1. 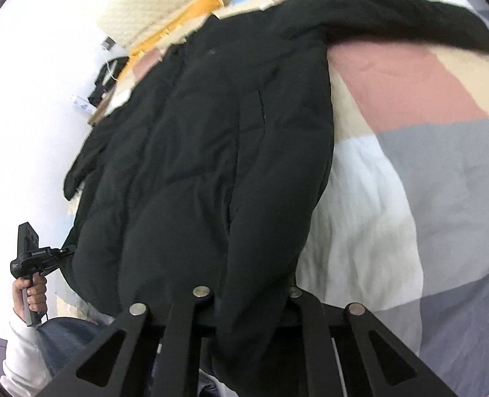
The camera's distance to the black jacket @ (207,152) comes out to 23.5 centimeters.
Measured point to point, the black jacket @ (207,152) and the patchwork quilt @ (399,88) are 26.2 centimeters apart.
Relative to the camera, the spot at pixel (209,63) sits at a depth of 32.6 centimeters.
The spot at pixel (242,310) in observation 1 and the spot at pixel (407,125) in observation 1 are 23.8 centimeters apart.
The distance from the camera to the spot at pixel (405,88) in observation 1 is 17.8 centimeters.
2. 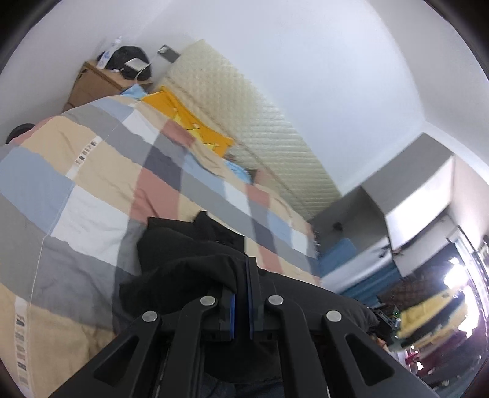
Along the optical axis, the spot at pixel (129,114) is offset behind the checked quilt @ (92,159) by 24.4 centimeters.
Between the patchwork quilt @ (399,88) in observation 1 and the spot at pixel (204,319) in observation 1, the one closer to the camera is the spot at pixel (204,319) in observation 1.
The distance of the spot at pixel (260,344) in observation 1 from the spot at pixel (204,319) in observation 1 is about 2.4 centimeters.
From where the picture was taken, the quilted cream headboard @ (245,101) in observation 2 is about 110.2 centimeters away.
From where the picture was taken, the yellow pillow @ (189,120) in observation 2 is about 98.8 centimeters away.
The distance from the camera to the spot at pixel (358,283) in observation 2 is 195.6 centimeters.
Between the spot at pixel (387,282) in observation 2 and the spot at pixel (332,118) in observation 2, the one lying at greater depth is the spot at pixel (387,282) in observation 2.
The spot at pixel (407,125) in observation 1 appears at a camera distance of 16.7 centimeters.
